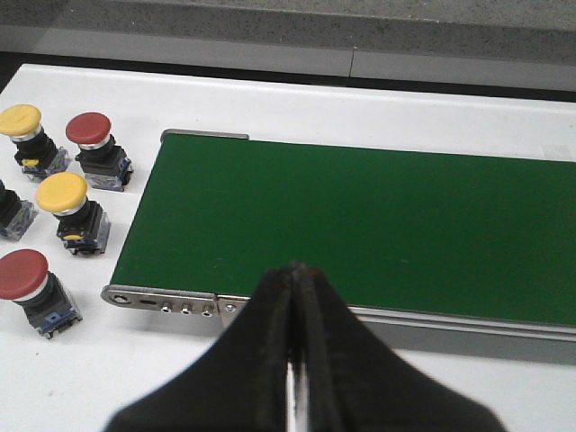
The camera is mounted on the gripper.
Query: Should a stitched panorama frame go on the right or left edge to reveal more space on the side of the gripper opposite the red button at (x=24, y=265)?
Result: Right
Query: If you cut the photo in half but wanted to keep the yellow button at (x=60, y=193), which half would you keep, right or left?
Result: Left
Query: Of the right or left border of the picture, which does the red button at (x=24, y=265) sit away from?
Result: Right
